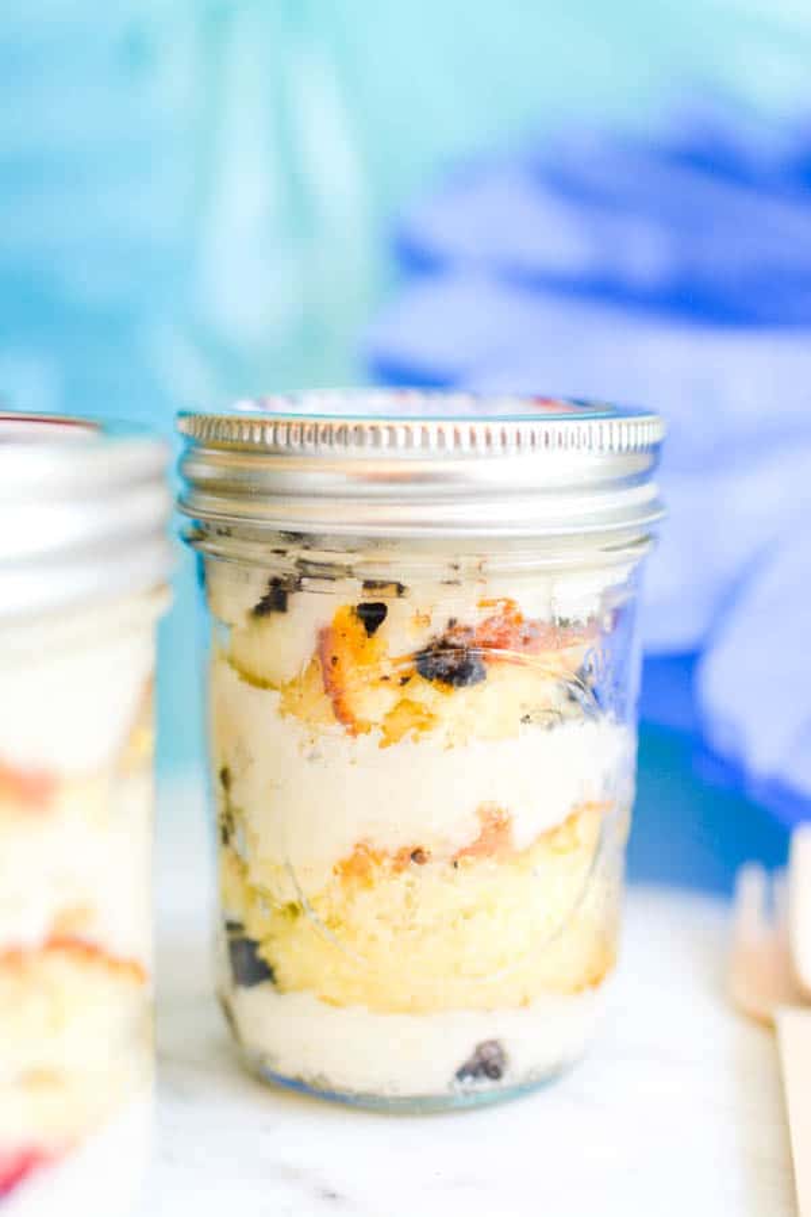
How long is the silver metal jar lid at pixel column 422, row 467, as best you can tell? Answer in a sentence. -> That's around 66 millimetres.
How long is the glass mason jar at pixel column 418, row 732, as best you can tell? Answer in a sentence. -> That's around 103 millimetres.
How long is the yellow cake layer at pixel column 444, row 920, as best you can tell? Answer in a sentence. -> That's around 55 millimetres.
Measure the width of the glass mason jar at pixel column 418, row 732 from the image. Tell me briefly. -> 61 millimetres wide.
